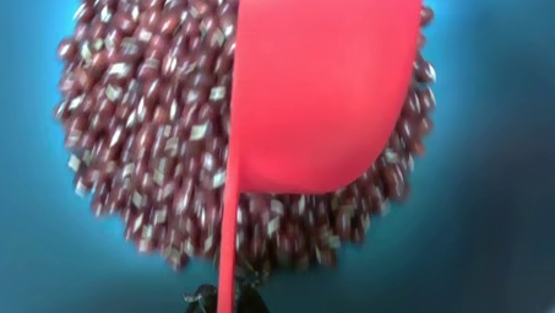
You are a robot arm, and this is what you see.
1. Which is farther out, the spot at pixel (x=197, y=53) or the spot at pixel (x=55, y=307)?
the spot at pixel (x=197, y=53)
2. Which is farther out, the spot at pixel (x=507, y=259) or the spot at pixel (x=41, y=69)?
the spot at pixel (x=41, y=69)
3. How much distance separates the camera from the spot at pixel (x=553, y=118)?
9 centimetres
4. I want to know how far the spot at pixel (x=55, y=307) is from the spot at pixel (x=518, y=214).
12 centimetres
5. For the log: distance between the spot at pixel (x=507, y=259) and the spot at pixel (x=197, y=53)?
11 centimetres
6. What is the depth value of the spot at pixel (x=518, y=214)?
9 centimetres
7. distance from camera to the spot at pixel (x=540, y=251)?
8 centimetres
